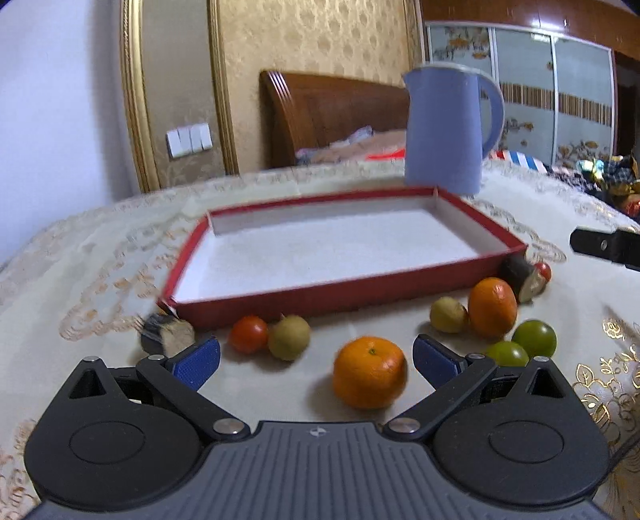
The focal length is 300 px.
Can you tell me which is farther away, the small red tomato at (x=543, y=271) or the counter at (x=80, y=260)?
the counter
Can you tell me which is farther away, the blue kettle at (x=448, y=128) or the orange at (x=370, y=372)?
the blue kettle
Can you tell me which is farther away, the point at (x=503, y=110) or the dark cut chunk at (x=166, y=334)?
the point at (x=503, y=110)
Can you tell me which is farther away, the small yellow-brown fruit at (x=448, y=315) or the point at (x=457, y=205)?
the point at (x=457, y=205)
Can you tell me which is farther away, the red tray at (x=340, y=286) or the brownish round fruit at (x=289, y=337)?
the red tray
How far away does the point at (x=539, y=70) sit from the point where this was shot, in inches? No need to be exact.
approx. 83 in
